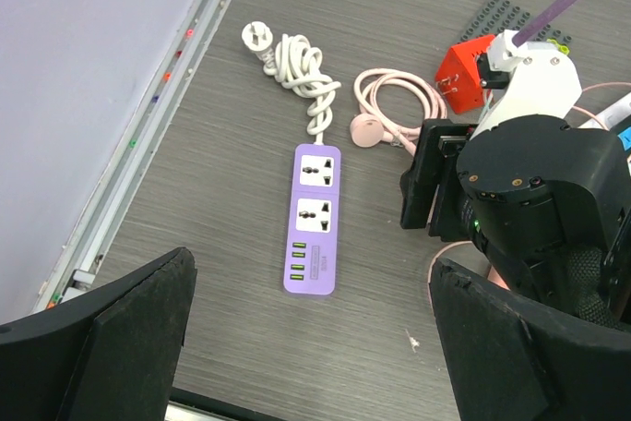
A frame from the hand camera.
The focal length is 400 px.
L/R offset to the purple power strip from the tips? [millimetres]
left 6
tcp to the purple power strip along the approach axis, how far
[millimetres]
154
